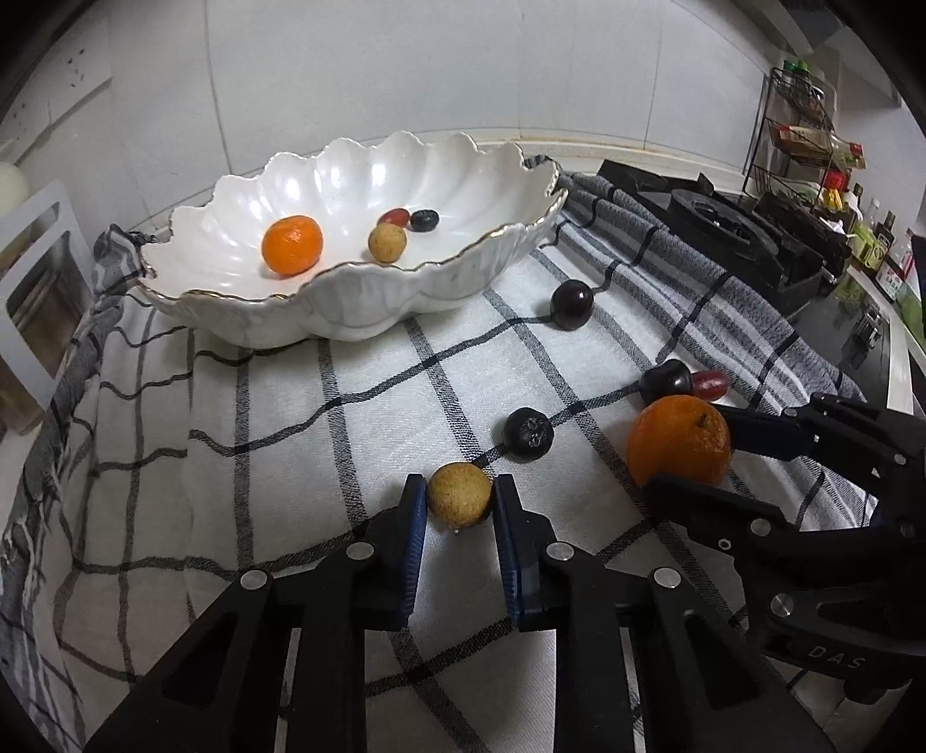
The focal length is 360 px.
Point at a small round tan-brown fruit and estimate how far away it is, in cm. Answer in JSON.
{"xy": [458, 487], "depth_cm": 11.0}
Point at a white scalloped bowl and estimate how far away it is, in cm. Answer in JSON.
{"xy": [210, 278], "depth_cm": 18.9}
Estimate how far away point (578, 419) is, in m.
0.156
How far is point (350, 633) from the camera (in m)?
0.053
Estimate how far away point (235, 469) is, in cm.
13.7
